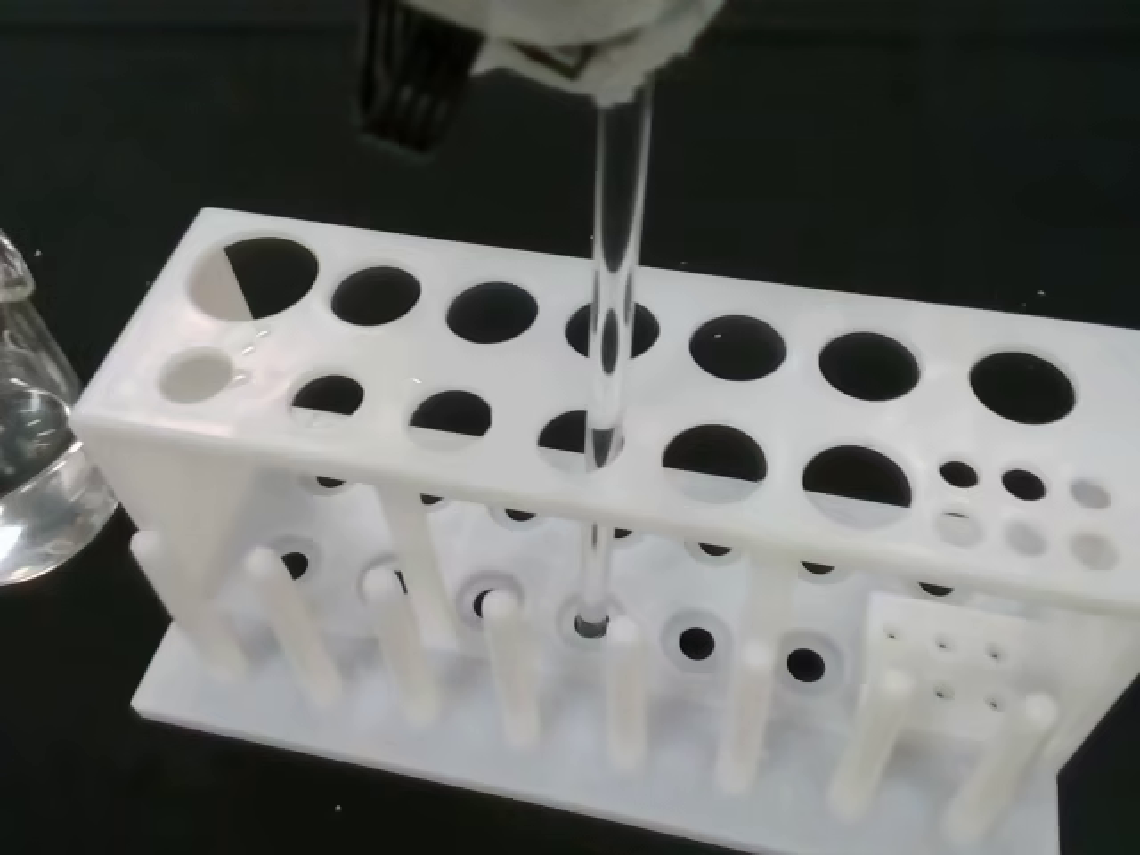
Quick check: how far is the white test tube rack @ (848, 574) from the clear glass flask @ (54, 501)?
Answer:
221 millimeters.
